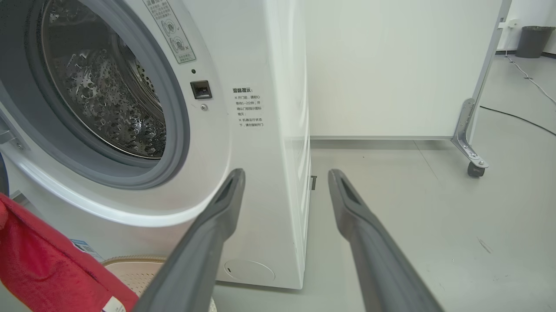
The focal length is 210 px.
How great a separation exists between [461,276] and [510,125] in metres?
0.975

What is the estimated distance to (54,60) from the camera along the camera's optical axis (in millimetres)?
359

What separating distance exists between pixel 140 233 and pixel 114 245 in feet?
0.380

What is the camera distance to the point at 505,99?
121.6 cm

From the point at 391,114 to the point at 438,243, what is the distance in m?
0.468

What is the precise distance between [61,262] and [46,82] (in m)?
0.319

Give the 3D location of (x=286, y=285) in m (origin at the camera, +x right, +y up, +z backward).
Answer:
(0.020, -0.273, -0.445)

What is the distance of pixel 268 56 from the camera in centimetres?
19.6

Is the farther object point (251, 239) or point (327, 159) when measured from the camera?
point (327, 159)

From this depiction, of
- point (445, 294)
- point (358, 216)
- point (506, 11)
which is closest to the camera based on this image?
point (358, 216)

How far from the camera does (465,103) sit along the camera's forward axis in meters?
0.726

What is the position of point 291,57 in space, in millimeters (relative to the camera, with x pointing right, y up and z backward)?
(20, 134, -290)

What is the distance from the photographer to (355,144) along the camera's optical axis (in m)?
0.972

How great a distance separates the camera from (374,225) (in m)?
0.073

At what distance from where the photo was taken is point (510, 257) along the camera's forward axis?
18.48 inches

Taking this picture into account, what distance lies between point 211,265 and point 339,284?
50.7cm

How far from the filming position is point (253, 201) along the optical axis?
309 mm

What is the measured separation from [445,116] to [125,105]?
1058 millimetres

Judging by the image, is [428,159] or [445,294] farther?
[428,159]

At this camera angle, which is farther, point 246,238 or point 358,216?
point 246,238

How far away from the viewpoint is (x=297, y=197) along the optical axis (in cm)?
34.1

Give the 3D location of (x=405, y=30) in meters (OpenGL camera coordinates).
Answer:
(0.391, 0.383, -0.636)

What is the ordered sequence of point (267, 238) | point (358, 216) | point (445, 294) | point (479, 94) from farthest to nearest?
point (479, 94) > point (445, 294) > point (267, 238) > point (358, 216)
